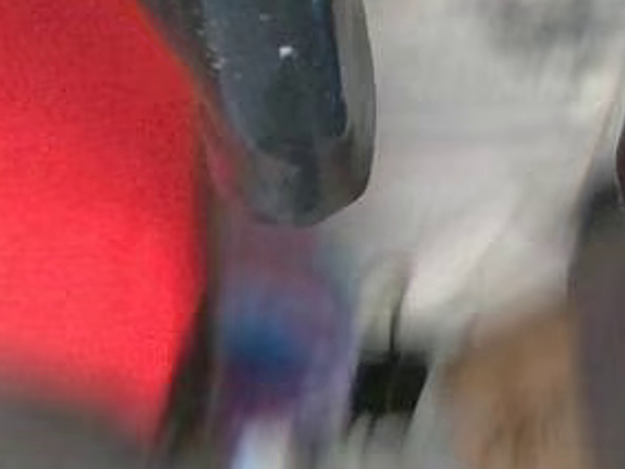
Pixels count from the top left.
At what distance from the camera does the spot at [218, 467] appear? 46.8cm
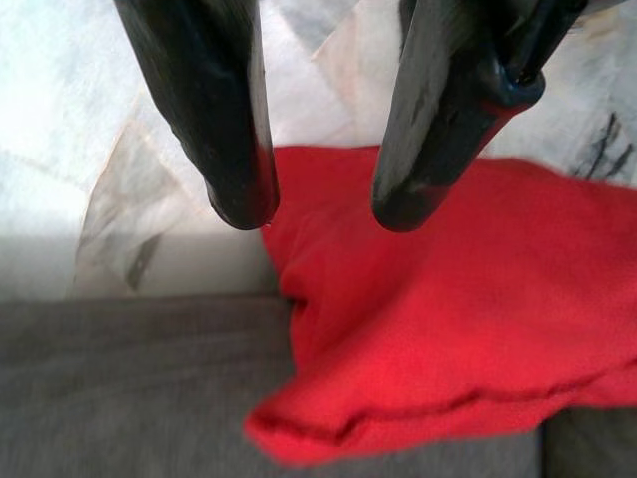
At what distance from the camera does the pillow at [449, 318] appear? 18.2cm
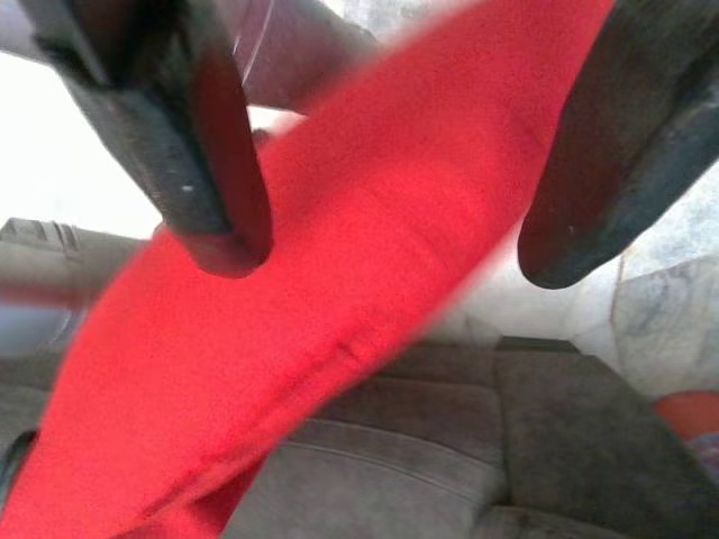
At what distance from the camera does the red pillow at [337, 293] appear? 11.5cm
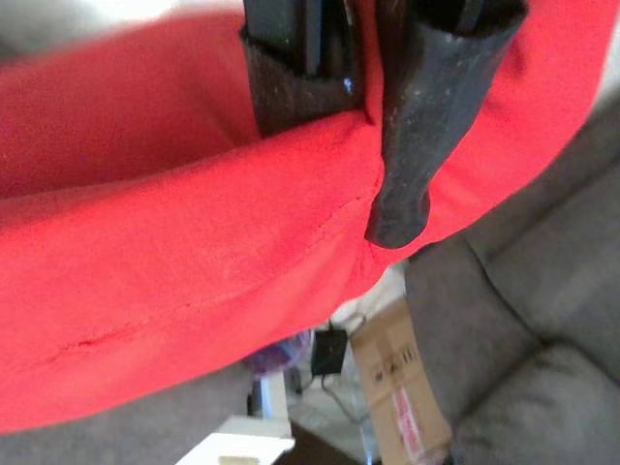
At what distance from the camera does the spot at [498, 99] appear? 8.7cm
